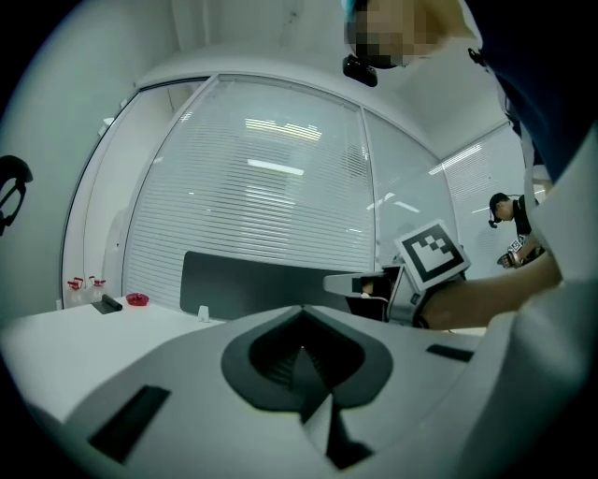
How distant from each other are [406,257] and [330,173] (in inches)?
27.61

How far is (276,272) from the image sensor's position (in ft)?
1.734

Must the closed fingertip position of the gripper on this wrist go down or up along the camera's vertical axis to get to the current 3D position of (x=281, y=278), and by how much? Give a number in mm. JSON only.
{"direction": "down", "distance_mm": 103}

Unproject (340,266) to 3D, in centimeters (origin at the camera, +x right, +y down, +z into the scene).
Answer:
(19.7, 13.3, 63.6)

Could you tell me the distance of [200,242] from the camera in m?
0.504

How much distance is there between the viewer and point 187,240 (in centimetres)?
49.0

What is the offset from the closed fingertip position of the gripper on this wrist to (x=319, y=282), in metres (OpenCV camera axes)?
(0.077, 0.130, 0.452)

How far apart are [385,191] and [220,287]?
1035 millimetres

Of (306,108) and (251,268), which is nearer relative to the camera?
(251,268)

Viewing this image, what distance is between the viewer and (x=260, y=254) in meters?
0.562

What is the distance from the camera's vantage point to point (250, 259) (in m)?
0.547

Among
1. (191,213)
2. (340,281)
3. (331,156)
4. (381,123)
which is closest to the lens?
(340,281)

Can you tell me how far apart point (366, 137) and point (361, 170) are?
0.368 m

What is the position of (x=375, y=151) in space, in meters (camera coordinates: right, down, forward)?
(0.558, -0.635, 0.854)

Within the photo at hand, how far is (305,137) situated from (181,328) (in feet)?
3.485

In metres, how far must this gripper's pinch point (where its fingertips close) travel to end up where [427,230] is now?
0.154

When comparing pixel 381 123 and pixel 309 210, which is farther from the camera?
pixel 381 123

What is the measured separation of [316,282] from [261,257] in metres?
0.247

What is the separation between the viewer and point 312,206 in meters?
0.656

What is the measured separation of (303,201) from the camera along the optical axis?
2.129 ft

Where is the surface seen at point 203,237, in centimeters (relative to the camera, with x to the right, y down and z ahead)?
(-39.1, -0.3, 51.1)

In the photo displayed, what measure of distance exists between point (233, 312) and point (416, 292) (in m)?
0.557

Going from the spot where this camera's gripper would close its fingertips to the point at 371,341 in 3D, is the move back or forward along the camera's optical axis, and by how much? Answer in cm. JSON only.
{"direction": "back", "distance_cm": 5.4}

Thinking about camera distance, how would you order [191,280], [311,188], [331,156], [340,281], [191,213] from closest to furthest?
1. [340,281]
2. [191,280]
3. [191,213]
4. [311,188]
5. [331,156]

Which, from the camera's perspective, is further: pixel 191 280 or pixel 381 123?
pixel 381 123

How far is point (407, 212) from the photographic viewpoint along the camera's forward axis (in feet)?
2.706

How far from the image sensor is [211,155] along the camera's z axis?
57.2cm
